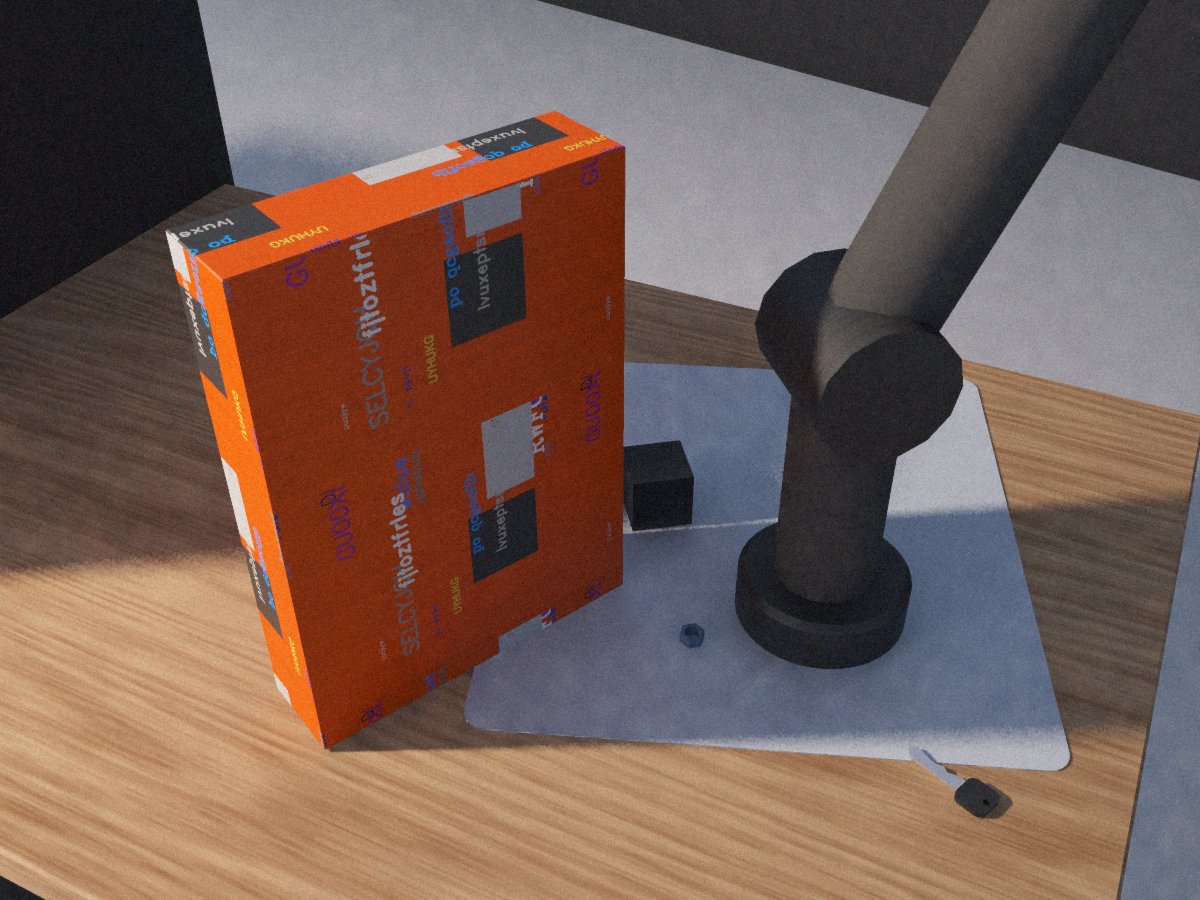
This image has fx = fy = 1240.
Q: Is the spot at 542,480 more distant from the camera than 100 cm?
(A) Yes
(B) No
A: B
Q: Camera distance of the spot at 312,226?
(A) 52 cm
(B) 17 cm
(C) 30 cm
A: A
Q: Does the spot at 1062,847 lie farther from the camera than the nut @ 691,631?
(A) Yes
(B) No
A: B
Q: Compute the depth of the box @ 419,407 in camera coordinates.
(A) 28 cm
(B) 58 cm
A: B
